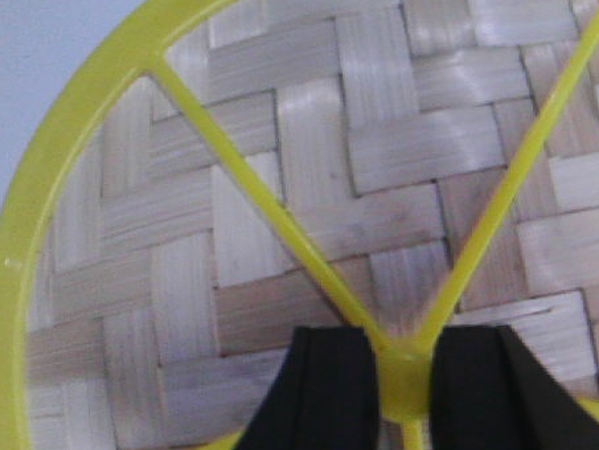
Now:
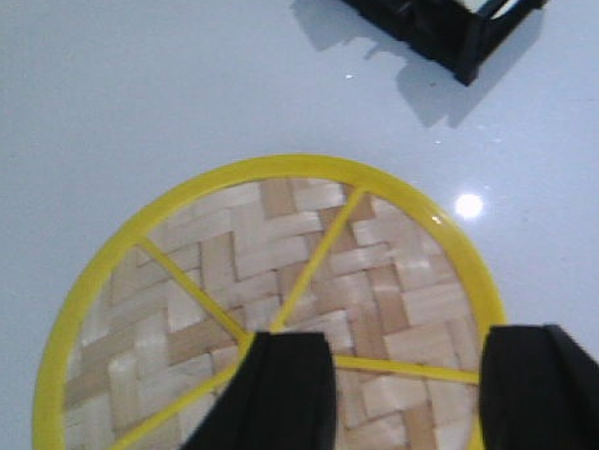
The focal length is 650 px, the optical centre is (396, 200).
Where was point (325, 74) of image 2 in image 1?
out of view
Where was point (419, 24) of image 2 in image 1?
out of view
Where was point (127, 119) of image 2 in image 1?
hidden
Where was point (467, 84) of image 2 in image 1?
out of view
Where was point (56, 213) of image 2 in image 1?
hidden
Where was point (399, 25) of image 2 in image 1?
out of view
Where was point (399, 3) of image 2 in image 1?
out of view
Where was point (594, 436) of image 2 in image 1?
on the gripper
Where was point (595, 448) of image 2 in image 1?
on the gripper
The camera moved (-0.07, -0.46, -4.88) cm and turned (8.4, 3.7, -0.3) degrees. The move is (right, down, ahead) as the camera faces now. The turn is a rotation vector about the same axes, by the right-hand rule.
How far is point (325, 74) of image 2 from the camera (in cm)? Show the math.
Same point in image 1: out of view, so can't triangulate
Estimated depth ≈ 54.8 cm
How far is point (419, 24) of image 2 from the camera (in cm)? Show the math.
Same point in image 1: out of view, so can't triangulate
Estimated depth ≈ 53.3 cm
